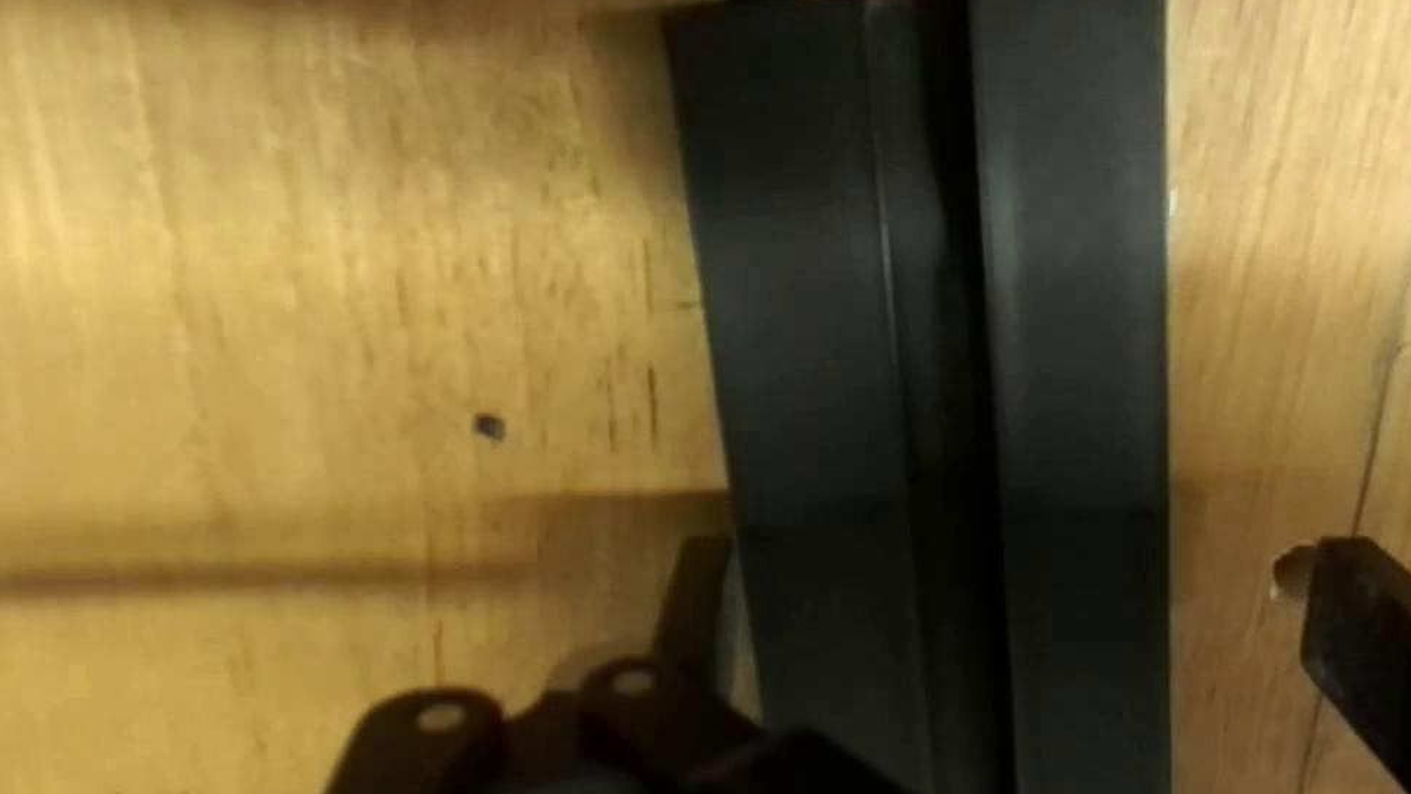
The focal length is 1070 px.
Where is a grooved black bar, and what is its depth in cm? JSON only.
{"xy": [1069, 25], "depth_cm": 13.6}
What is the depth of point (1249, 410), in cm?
17.0
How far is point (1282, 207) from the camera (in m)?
0.160
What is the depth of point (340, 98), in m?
0.143
